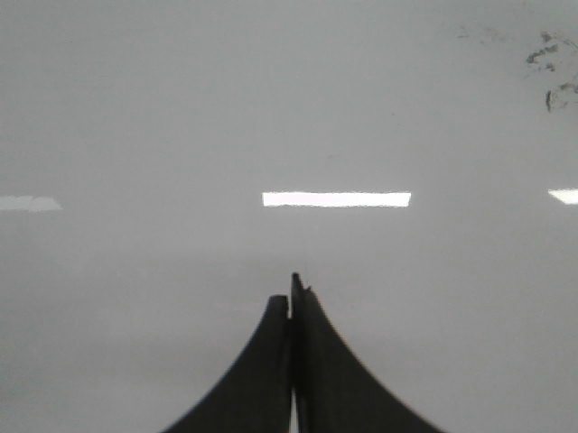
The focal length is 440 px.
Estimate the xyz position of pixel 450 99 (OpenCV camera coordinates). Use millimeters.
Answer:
(118, -77, 322)

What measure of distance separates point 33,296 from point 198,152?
16.0cm

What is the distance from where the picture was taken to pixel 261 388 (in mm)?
73

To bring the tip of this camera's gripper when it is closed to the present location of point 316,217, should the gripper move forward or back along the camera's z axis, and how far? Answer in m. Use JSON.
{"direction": "forward", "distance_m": 0.203}

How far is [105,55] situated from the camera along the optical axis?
33.4 centimetres

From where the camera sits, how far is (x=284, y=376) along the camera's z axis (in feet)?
0.266

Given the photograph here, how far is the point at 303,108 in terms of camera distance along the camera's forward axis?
0.325 metres

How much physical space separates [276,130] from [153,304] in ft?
0.510

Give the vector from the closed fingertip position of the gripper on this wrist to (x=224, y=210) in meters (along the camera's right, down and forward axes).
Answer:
(-0.048, -0.029, 0.206)

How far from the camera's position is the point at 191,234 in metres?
0.324

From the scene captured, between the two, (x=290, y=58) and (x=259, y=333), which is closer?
(x=259, y=333)

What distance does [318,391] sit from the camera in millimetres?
73

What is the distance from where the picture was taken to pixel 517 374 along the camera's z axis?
309 millimetres

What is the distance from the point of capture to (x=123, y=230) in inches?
12.91

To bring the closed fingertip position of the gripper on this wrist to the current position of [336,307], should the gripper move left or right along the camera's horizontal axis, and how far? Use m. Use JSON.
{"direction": "right", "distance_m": 0.033}

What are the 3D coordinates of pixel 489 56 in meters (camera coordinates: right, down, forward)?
(0.147, -0.108, 0.324)

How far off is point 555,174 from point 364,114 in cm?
14.1

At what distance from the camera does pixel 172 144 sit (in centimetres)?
32.7

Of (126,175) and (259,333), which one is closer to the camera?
(259,333)

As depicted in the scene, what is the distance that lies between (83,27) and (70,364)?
0.818ft

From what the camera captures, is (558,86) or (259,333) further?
(558,86)

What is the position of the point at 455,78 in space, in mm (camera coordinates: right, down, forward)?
(122, -92, 324)

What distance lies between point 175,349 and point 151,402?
42 mm

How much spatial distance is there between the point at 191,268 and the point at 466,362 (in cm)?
20.3

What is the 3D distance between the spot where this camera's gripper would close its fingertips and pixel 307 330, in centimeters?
2.6
